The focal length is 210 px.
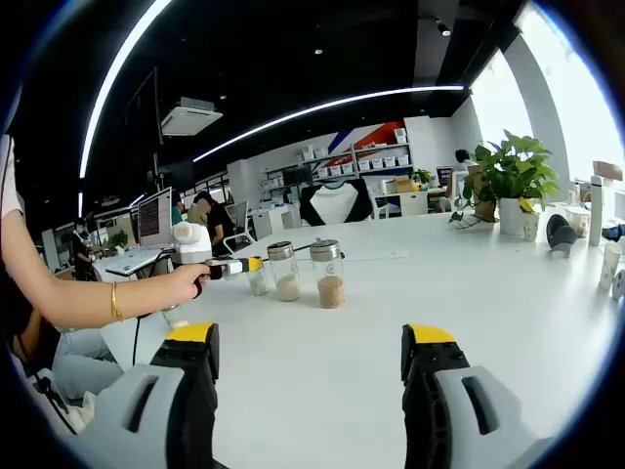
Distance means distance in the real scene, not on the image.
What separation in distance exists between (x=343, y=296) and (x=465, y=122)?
15.670 feet

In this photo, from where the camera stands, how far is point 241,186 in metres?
5.51

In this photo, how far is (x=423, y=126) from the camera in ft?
12.64

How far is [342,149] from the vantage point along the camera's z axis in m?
4.93

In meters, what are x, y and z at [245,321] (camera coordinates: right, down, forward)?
(-0.126, 0.174, 0.365)

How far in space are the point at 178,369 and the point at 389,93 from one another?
4.00 metres

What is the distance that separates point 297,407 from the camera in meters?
0.17

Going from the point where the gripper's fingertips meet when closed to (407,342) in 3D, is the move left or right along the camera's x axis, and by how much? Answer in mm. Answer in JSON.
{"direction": "right", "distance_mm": 39}

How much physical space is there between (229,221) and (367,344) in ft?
7.08

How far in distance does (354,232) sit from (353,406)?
809 millimetres

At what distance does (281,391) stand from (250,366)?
7.0cm

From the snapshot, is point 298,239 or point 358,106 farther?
point 358,106

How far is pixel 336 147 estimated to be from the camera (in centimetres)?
498.7

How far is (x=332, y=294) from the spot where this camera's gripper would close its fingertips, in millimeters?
247

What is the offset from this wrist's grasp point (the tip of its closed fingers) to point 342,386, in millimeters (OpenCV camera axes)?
(27, 124, 63)

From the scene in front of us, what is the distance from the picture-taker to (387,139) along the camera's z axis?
14.434 feet

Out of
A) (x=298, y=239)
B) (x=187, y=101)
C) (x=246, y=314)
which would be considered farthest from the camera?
(x=187, y=101)

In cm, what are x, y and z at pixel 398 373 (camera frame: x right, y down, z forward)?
(10.6, 16.7, 18.7)

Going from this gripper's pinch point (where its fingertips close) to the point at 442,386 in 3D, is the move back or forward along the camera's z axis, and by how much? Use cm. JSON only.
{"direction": "back", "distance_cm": 8.2}

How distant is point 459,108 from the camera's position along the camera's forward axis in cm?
294.9

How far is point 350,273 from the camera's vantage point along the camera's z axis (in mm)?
508

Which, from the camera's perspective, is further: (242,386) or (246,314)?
(246,314)

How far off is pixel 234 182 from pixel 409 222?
550.9 centimetres

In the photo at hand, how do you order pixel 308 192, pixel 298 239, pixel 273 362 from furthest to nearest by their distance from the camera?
pixel 308 192 > pixel 298 239 > pixel 273 362

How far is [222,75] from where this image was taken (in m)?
2.00

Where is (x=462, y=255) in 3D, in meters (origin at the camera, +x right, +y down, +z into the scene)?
(0.408, 0.059, 0.438)

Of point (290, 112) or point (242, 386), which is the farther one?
point (290, 112)
